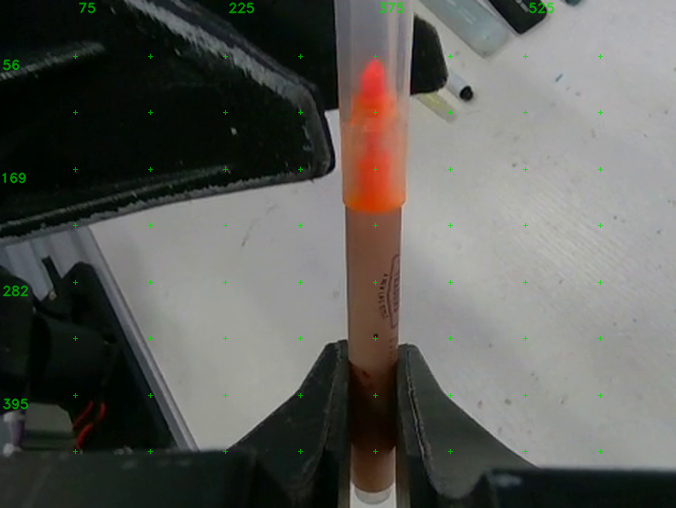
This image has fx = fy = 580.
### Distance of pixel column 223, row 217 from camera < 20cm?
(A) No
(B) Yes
A

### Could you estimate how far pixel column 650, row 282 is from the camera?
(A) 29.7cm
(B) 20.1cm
A

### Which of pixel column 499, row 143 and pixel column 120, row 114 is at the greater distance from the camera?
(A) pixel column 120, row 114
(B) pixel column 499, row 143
B

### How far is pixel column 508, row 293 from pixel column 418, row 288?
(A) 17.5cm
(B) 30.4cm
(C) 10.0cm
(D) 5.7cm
D

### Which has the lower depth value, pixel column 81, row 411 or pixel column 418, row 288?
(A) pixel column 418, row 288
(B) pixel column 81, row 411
A

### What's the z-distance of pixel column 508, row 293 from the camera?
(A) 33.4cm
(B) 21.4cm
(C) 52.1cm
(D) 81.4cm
A

